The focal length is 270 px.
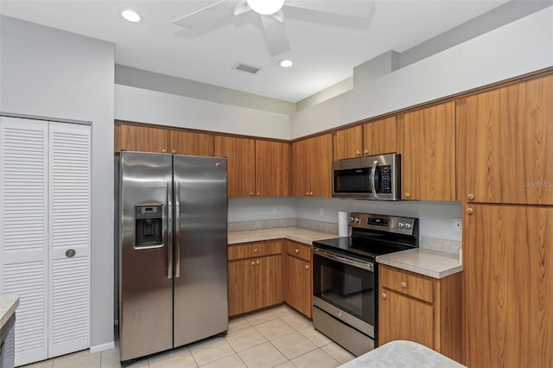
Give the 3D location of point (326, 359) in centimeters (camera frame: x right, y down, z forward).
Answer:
(43, 153, 238)

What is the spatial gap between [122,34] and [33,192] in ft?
5.13

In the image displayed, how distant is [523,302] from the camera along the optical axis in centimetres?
169

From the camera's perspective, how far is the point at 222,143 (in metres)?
3.33

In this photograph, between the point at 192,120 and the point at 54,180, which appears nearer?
the point at 54,180

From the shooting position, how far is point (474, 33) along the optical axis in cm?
221

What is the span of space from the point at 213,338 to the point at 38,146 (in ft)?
7.81

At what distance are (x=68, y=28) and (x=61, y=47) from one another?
0.54ft

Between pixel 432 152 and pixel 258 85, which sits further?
pixel 258 85

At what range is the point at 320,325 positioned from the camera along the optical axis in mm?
2785

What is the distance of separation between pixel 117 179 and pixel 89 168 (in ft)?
0.84

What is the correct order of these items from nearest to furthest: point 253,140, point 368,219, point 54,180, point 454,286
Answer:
point 454,286 → point 54,180 → point 368,219 → point 253,140

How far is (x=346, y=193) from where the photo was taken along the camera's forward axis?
2.91m

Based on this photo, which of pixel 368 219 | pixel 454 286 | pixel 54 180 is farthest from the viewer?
pixel 368 219

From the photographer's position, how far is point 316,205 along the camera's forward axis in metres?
3.88

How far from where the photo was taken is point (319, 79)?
344 centimetres

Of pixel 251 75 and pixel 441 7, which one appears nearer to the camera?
pixel 441 7

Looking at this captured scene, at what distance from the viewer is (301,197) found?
414 cm

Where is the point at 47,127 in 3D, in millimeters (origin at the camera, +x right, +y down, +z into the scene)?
(-1987, -492, 2367)

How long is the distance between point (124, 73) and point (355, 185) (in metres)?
2.82

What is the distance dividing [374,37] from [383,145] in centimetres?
97

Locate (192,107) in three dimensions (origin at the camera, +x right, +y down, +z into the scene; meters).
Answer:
(-0.97, -0.88, 3.13)

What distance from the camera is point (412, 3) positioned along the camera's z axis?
2.01 metres
